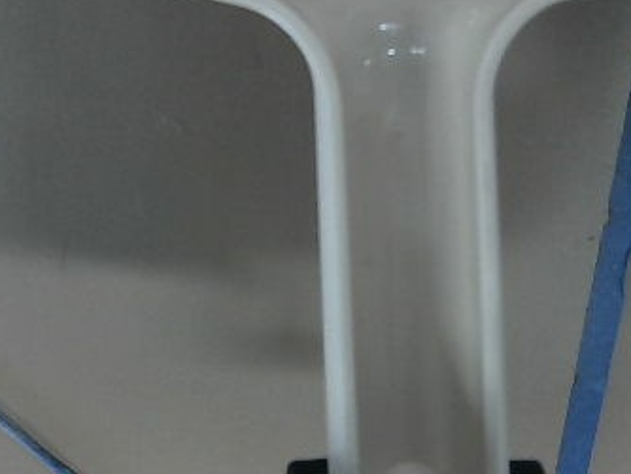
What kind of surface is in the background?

A plain, flat greyish surface

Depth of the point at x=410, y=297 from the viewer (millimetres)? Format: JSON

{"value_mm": 155}

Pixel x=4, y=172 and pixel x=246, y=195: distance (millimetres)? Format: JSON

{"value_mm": 65}

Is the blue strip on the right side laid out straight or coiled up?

Laid out straight

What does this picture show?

A close-up of a pale, glossy object with raised edges that widens at the top, over a plain greyish surface with blue strips at the right and lower left.

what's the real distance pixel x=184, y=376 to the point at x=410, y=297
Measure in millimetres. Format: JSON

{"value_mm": 117}

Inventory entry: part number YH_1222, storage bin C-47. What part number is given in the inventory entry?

The part number is YH_1222.

